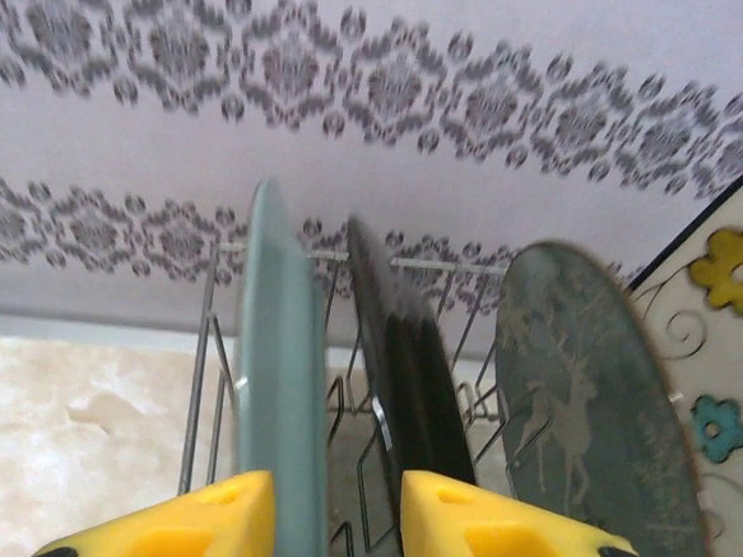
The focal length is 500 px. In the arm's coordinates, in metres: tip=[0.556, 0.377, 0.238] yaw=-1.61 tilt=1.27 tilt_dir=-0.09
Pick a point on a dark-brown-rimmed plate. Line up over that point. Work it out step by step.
Dark-brown-rimmed plate: pixel (405, 377)
Spot straight below the gripper: below the image
Error right in the image ≈ 0.025 m
Error up in the image ≈ 0.050 m
Image right, in the arm's axes = (cos(yaw), sin(yaw)) = (cos(-1.61), sin(-1.61)) = (-0.039, -0.999)
Image up, in the arm's axes = (-sin(yaw), cos(yaw)) = (0.999, -0.039)
Move = error right * image right + error up * image up = 0.025 * (-0.039, -0.999) + 0.050 * (0.999, -0.039) = (0.049, -0.027) m
Target = tip + move = (0.556, 0.377) + (0.049, -0.027) = (0.605, 0.350) m
Distance to move = sqrt(0.049^2 + (-0.027)^2) = 0.056 m
Lined up already (within 0.02 m)? 0.056 >= 0.02, so no
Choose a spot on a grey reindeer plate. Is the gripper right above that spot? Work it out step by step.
Grey reindeer plate: pixel (590, 403)
Spot straight below the gripper: below the image
Error right in the image ≈ 0.142 m
Error up in the image ≈ 0.101 m
Image right, in the arm's axes = (cos(yaw), sin(yaw)) = (cos(-1.61), sin(-1.61)) = (-0.039, -0.999)
Image up, in the arm's axes = (-sin(yaw), cos(yaw)) = (0.999, -0.039)
Move = error right * image right + error up * image up = 0.142 * (-0.039, -0.999) + 0.101 * (0.999, -0.039) = (0.095, -0.146) m
Target = tip + move = (0.556, 0.377) + (0.095, -0.146) = (0.651, 0.231) m
Distance to move = sqrt(0.095^2 + (-0.146)^2) = 0.174 m
Lined up (within 0.02 m)? 0.174 >= 0.02, so no
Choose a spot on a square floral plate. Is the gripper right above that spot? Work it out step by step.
Square floral plate: pixel (711, 365)
Spot straight below the gripper: below the image
Error right in the image ≈ 0.224 m
Error up in the image ≈ 0.131 m
Image right, in the arm's axes = (cos(yaw), sin(yaw)) = (cos(-1.61), sin(-1.61)) = (-0.039, -0.999)
Image up, in the arm's axes = (-sin(yaw), cos(yaw)) = (0.999, -0.039)
Move = error right * image right + error up * image up = 0.224 * (-0.039, -0.999) + 0.131 * (0.999, -0.039) = (0.122, -0.229) m
Target = tip + move = (0.556, 0.377) + (0.122, -0.229) = (0.678, 0.148) m
Distance to move = sqrt(0.122^2 + (-0.229)^2) = 0.259 m
Lined up (within 0.02 m)? 0.259 >= 0.02, so no
